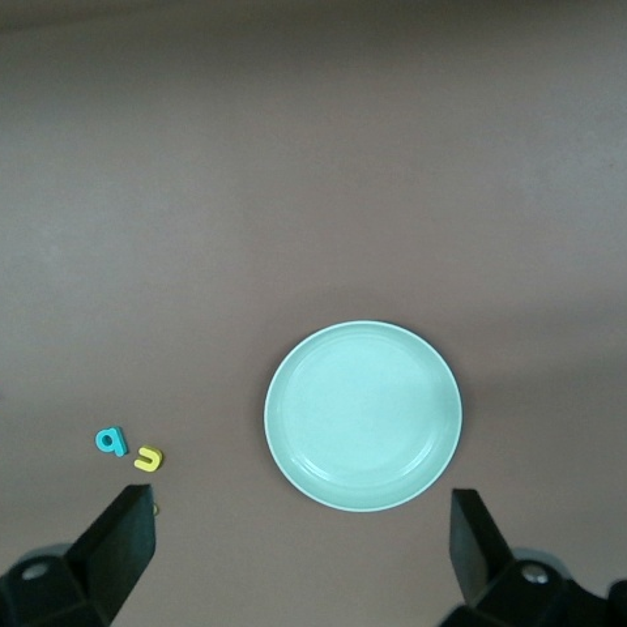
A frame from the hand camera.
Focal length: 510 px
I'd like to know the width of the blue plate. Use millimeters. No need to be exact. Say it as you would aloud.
one hundred ninety-eight millimetres
